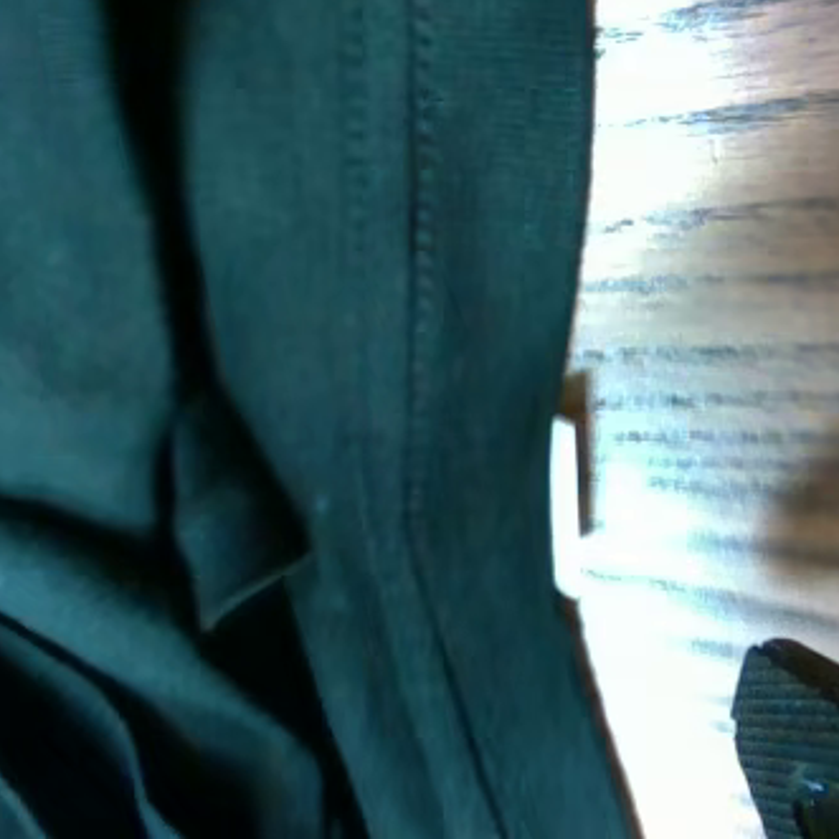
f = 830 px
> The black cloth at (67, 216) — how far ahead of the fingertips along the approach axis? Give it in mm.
41 mm
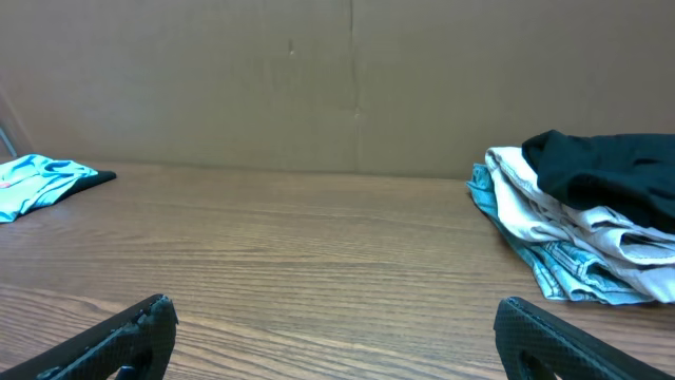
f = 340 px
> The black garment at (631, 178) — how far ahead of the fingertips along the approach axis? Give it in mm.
204 mm
